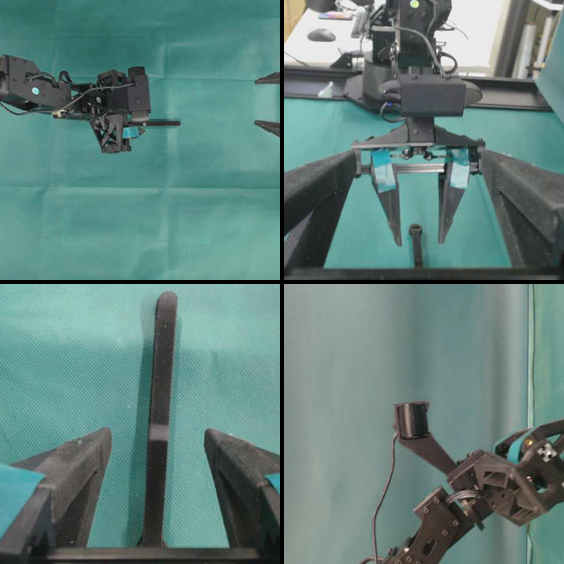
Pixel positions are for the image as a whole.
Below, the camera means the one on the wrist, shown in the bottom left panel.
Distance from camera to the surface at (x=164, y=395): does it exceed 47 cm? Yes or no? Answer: no
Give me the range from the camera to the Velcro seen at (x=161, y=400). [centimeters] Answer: 19.6 cm
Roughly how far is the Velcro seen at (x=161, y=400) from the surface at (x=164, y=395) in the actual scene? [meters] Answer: 0.003 m
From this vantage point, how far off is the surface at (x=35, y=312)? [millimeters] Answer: 211 mm
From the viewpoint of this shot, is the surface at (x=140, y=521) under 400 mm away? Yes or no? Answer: yes
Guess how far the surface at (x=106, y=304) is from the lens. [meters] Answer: 0.208 m
